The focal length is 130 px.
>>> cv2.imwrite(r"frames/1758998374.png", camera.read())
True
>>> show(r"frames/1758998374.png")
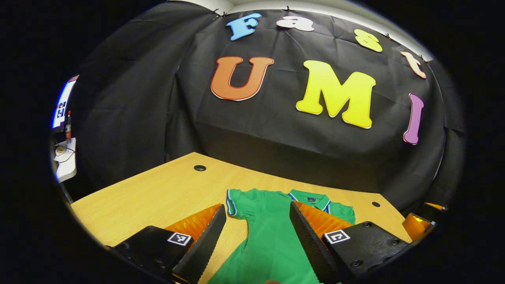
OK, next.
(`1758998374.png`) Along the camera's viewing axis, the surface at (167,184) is 13 inches out.
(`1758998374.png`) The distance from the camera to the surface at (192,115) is 23 inches.
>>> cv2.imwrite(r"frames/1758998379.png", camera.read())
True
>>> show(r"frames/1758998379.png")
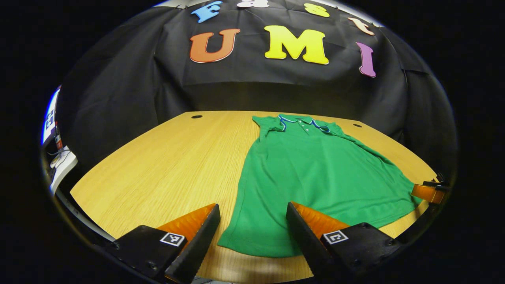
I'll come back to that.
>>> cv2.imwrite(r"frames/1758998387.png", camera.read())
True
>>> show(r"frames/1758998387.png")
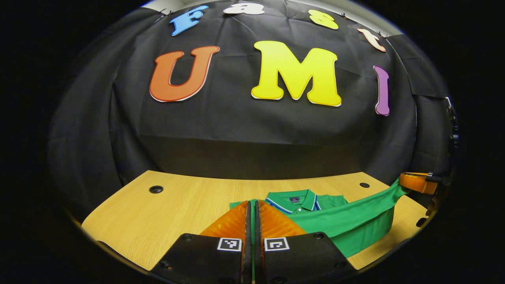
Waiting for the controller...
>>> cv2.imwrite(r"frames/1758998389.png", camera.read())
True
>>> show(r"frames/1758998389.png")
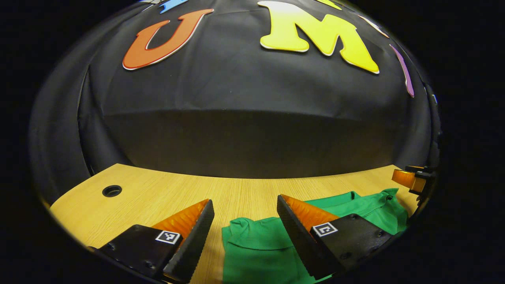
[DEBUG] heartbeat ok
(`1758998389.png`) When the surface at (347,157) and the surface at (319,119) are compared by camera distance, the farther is the surface at (347,157).
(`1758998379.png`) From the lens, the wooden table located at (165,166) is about 9 inches away.
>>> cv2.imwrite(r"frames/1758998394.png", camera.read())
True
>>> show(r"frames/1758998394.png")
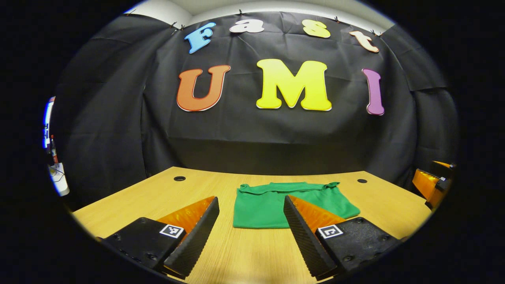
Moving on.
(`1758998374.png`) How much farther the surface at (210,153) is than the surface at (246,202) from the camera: 11 inches.
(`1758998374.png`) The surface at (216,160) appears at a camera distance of 23 inches.
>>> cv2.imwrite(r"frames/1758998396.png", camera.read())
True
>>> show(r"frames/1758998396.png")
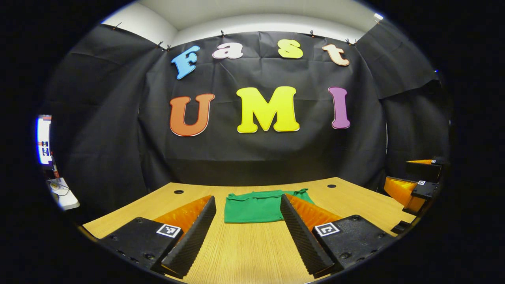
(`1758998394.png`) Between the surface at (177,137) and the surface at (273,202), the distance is 21 inches.
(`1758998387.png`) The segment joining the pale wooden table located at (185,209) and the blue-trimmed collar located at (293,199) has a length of 12 inches.
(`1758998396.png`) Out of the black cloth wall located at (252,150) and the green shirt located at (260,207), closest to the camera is the green shirt.
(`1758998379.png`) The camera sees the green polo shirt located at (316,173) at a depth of 8 inches.
